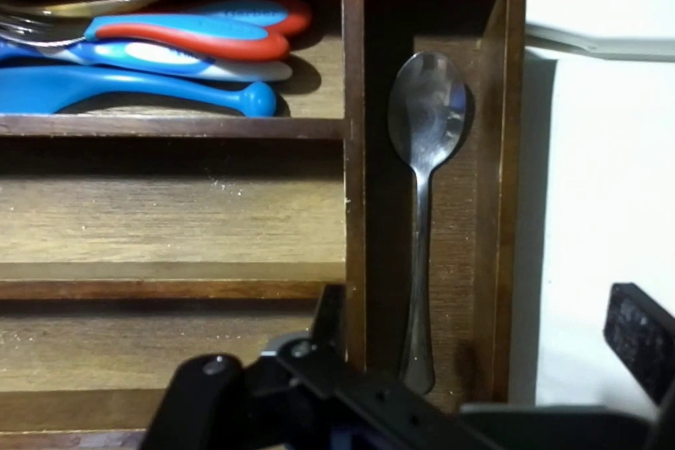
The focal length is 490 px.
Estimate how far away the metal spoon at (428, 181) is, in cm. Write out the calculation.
Physical span: about 18.2 cm
Endpoints: (428, 51), (428, 392)
Span in pixels = 392 - 51 = 341 px
Depth = focal length * physical span / span in pixels = 490 * 18.2 / 341 = 26.2 cm
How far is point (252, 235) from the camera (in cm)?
25.6
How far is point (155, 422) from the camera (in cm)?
9.0
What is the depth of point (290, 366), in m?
0.11
